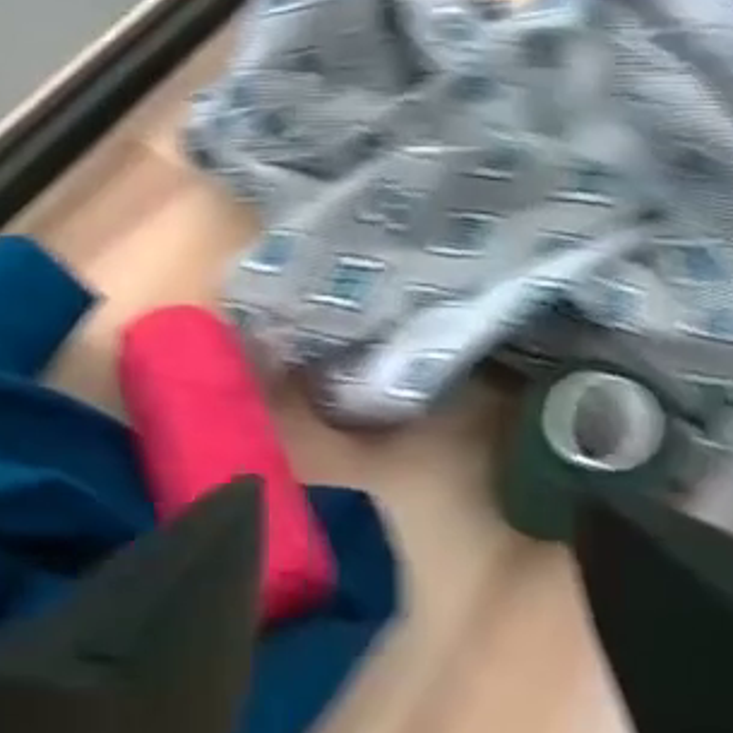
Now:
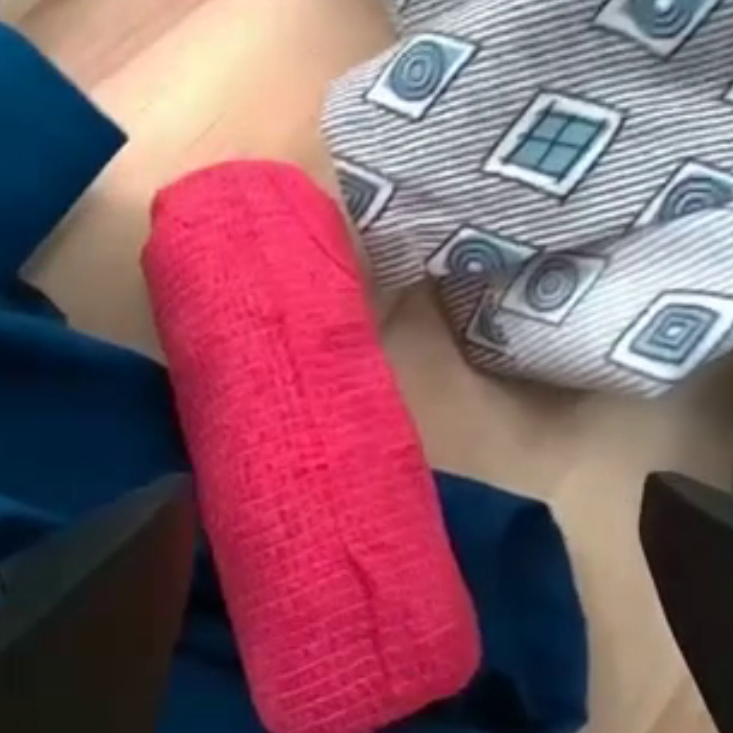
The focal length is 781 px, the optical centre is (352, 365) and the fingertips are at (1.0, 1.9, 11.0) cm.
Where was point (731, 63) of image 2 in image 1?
[427, 233]
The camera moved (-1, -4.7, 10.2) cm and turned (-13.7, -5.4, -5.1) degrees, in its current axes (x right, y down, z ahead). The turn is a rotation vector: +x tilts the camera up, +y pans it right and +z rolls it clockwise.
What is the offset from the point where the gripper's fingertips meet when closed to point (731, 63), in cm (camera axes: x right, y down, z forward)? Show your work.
Same point in image 1: (427, 233)
Lens distortion: small
Corrected for the turn = (427, 233) rotated by (13.7, 5.4, 5.1) degrees = (532, 37)
Shift in x = 532 - 731 = -199 px
Pixels from centre = 532 - 352 = 180 px
Depth = (focal length × move right - pixels from centre × move ahead) / shift = (781 × (-1) - 180 × 10.2) / (-199) = (-781 - 1836) / (-199) = -2617 / (-199) = 13.2 cm
Right of the camera = (x - centre x) × depth / focal length = (731 - 352) × 13.2 / 781 = 6.4 cm
Down from the camera = (y - centre y) × depth / focal length = (63 - 365) × 13.2 / 781 = -5.1 cm
From the fingertips = (right, down, depth) - fingertips = (6.4, -5.1, 13.2) - (1.0, 1.9, 11.0) = (5.4, -7.0, 2.2) cm
Between the fingers? no
